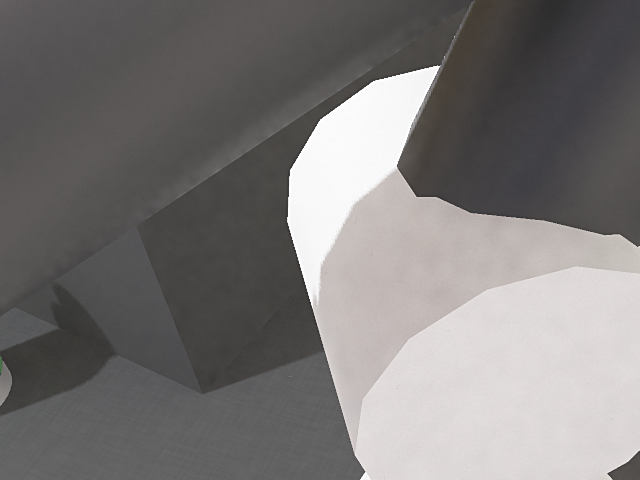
<question>What's the z-distance of point (111,70) from the camera? A rough figure will do.</question>
<answer>approximately 13 centimeters</answer>
<question>What's the z-distance of point (183,334) from the camera? A rough figure will do.</question>
<answer>approximately 48 centimeters</answer>
<question>What's the z-distance of point (340,313) from the camera? A rough figure will do.</question>
<answer>approximately 24 centimeters</answer>
<question>What's the z-distance of point (546,415) from the camera? A rough figure will do.</question>
<answer>approximately 24 centimeters</answer>
<question>What's the z-distance of point (490,157) from the camera? A rough figure will do.</question>
<answer>approximately 22 centimeters</answer>
<question>What's the z-distance of point (210,191) from the camera? A rough figure will do.</question>
<answer>approximately 46 centimeters</answer>
<question>what depth is point (558,48) at
A rough figure will do.</question>
<answer>approximately 20 centimeters</answer>
